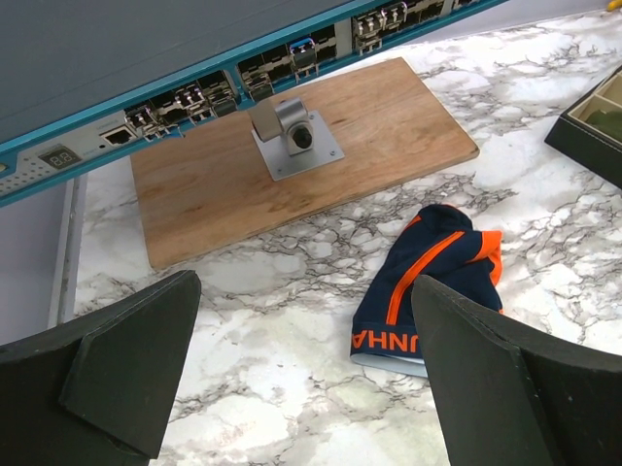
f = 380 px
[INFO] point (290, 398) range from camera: 36.9 centimetres.
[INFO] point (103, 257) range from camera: 46.2 centimetres.
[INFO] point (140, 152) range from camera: 53.1 centimetres.
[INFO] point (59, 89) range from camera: 21.1 centimetres.
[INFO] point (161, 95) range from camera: 21.1 centimetres.
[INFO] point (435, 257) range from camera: 36.9 centimetres.
